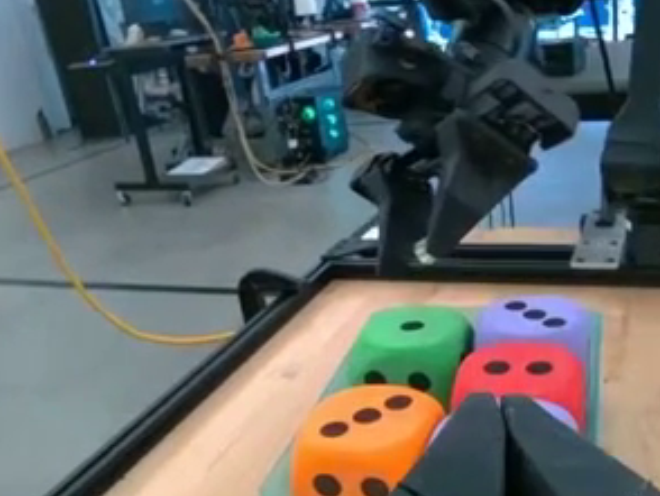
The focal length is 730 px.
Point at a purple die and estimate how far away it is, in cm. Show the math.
Position in the image: (551, 319)
Edge pixels: (477, 314), (592, 333)
Size in pixels = √((592 - 477)² + (333 - 314)²) = 117 px
Physical size ≈ 8.6 cm
Depth = focal length · physical size / size in pixels = 730 · 8.6 / 117 = 53.7 cm
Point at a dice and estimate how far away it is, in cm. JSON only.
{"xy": [362, 441], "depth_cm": 40.7}
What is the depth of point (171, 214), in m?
4.411
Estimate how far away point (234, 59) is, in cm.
462.7
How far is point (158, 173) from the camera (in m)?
4.766
